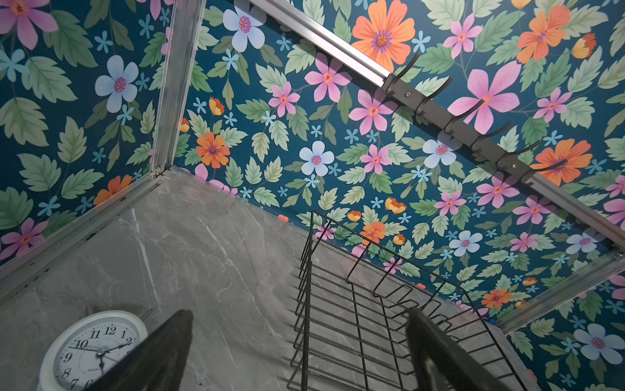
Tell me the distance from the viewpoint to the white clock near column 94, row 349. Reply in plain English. The estimated depth of the white clock near column 94, row 349 from the camera is 8.8 inches.
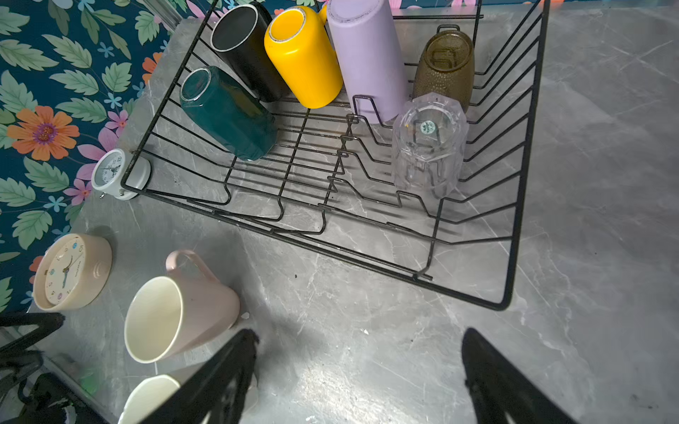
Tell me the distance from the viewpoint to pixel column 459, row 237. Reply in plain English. The estimated depth of pixel column 459, row 237 from the camera is 11.5 inches.
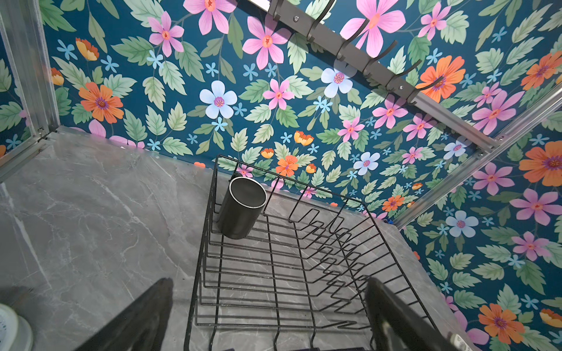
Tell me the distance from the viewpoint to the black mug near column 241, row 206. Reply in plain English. The estimated depth of the black mug near column 241, row 206 from the camera is 14.1 inches.
